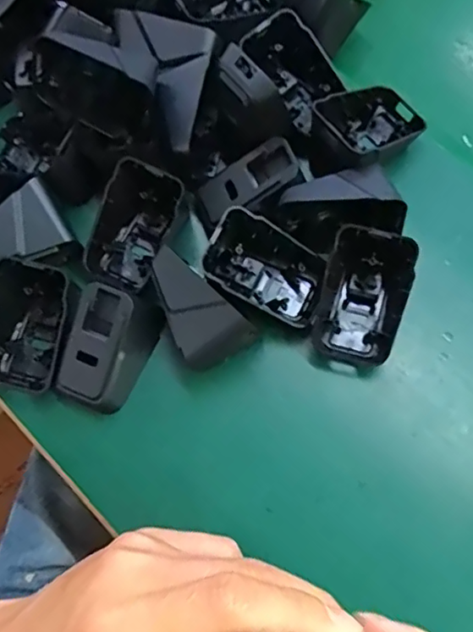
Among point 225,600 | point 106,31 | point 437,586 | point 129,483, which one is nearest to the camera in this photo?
point 225,600

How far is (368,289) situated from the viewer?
1.054 ft

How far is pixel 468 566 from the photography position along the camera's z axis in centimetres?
28.3

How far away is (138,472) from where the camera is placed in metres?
0.315

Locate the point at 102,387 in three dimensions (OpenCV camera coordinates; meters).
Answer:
(-0.071, 0.038, 0.307)

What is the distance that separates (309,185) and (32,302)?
0.545ft

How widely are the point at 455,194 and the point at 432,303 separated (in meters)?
0.075

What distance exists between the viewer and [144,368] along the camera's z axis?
1.069 feet

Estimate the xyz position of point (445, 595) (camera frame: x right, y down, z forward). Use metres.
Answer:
(0.106, 0.142, 0.281)

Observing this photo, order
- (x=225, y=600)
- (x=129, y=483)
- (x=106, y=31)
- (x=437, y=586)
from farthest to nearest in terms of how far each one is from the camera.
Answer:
(x=106, y=31) → (x=129, y=483) → (x=437, y=586) → (x=225, y=600)

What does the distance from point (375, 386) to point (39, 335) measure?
195 millimetres

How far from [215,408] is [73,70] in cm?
20.8

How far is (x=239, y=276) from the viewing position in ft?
1.081

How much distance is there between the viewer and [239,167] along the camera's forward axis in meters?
0.332

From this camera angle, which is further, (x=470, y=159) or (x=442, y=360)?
(x=470, y=159)

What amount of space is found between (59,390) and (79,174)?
5.06 inches

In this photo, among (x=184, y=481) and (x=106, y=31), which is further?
(x=106, y=31)

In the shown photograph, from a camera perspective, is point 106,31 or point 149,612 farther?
point 106,31

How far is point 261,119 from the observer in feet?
1.046

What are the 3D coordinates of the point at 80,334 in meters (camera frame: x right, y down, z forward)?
(-0.082, 0.010, 0.306)

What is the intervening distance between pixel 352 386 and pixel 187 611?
0.171 meters

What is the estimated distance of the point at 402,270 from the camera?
0.298 meters

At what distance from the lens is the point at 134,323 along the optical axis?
305 millimetres
